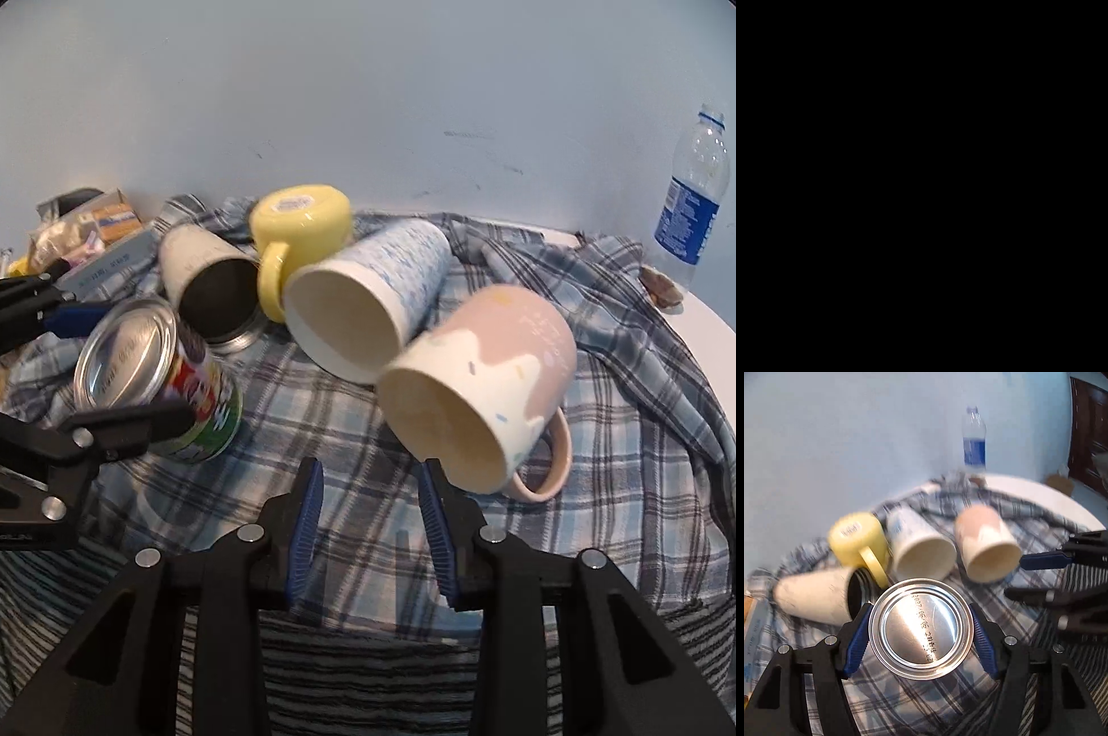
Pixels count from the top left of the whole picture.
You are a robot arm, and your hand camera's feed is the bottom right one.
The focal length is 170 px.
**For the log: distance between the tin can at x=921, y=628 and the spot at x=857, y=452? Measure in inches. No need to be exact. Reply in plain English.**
The real-world distance between the tin can at x=921, y=628 and the spot at x=857, y=452 is approximately 16 inches.

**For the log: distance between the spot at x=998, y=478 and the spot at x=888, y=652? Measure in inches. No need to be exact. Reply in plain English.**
The real-world distance between the spot at x=998, y=478 and the spot at x=888, y=652 is approximately 23 inches.

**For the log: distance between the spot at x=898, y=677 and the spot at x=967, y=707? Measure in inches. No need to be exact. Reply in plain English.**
The real-world distance between the spot at x=898, y=677 and the spot at x=967, y=707 is approximately 4 inches.

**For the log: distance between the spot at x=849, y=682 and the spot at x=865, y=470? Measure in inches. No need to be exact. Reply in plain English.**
The real-world distance between the spot at x=849, y=682 and the spot at x=865, y=470 is approximately 17 inches.

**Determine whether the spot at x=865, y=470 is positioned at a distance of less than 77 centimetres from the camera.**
Yes.

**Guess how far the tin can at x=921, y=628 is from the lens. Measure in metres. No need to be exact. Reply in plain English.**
The tin can at x=921, y=628 is at a depth of 0.10 metres.

